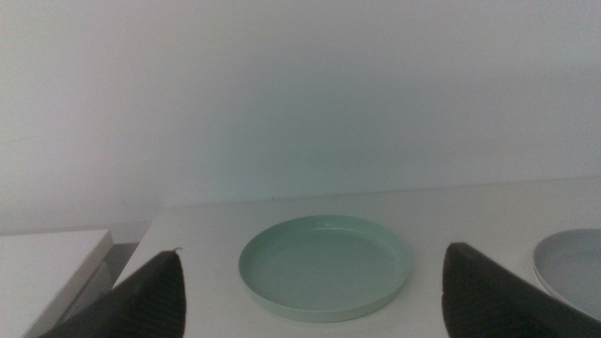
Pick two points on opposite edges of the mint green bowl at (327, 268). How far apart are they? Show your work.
Physical size ≈ 18.1 cm
Opposite edges: (239, 268), (409, 268)
Apparent size = 409 - 239 = 170 px
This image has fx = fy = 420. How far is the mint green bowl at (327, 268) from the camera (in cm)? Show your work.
Distance = focal length * physical size / apparent size = 420 * 18.1 / 170 = 44.7 cm
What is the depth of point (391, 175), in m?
0.647
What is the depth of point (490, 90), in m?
0.603
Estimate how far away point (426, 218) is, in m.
0.566
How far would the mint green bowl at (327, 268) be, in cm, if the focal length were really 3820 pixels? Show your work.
Distance = focal length * physical size / apparent size = 3820 * 18.1 / 170 = 406.7 cm
